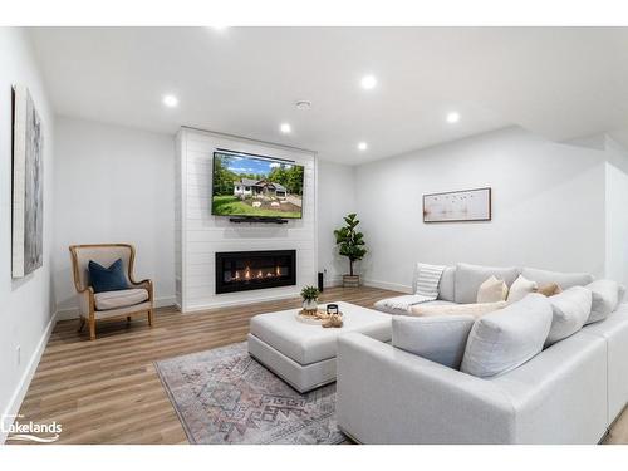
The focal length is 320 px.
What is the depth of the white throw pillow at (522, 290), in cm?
275.9
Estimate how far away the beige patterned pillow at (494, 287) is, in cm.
299.4
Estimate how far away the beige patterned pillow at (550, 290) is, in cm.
236.5
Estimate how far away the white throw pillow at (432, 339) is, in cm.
145.6
